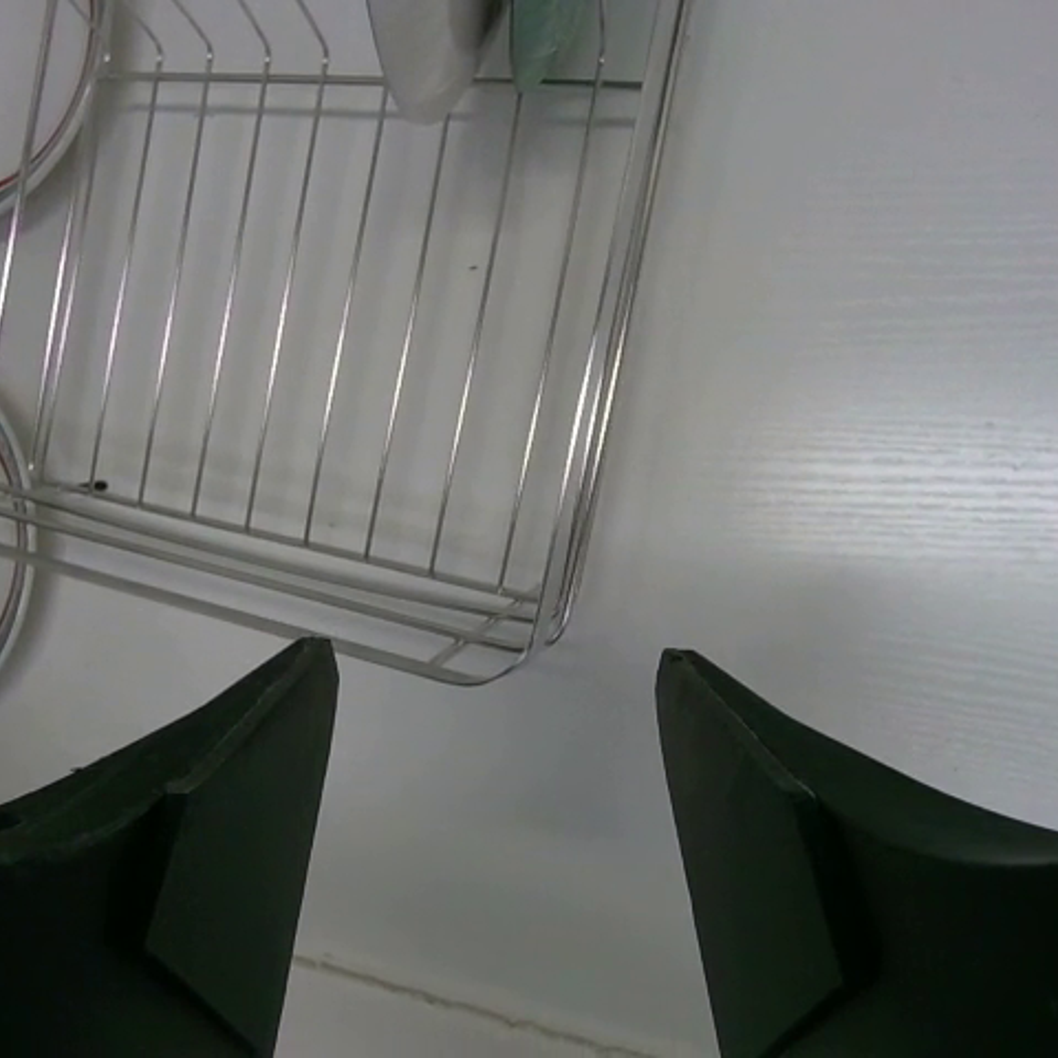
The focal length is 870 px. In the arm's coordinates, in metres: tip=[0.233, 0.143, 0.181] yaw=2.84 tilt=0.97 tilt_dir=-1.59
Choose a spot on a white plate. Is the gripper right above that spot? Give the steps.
White plate: at (433, 42)
Spot straight below the gripper: (687, 624)
Offset right in the picture ~ -0.057 m
Offset up in the picture ~ 0.183 m
Picture right, in the arm's axes = (cos(yaw), sin(yaw)) = (cos(2.84), sin(2.84)) = (-0.955, 0.297)
Picture up, in the arm's axes = (-sin(yaw), cos(yaw)) = (-0.297, -0.955)
Move = offset right * picture right + offset up * picture up = -0.057 * (-0.955, 0.297) + 0.183 * (-0.297, -0.955) = (0.000, -0.192) m
Goal = tip + move = (0.233, 0.143) + (0.000, -0.192) = (0.233, -0.049) m
Length of the move = sqrt(0.000**2 + (-0.192)**2) = 0.192 m
Lined up (within 0.02 m)? 0.192 >= 0.02, so no
